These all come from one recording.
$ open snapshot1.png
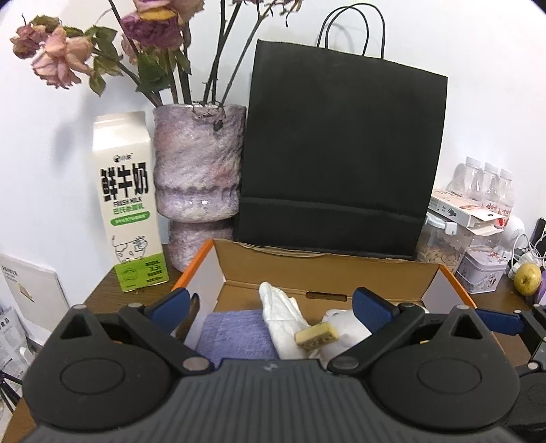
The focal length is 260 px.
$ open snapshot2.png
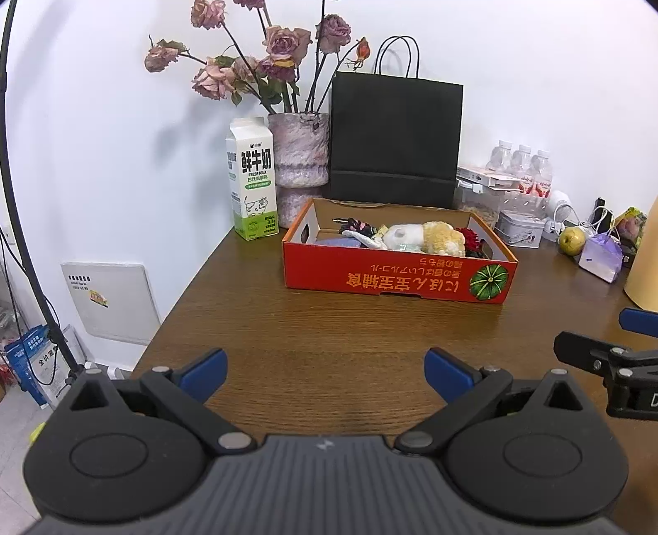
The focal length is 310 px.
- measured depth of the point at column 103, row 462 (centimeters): 4.0
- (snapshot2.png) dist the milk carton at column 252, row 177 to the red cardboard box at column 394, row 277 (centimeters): 31.4
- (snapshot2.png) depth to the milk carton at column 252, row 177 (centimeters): 53.0
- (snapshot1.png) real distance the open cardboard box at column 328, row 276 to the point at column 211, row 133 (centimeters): 22.8
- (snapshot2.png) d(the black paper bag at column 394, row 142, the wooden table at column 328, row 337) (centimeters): 39.5
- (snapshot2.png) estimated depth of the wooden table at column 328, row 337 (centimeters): 33.9
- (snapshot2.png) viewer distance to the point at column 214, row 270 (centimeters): 47.2
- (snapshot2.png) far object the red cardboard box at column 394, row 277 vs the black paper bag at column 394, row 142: black paper bag
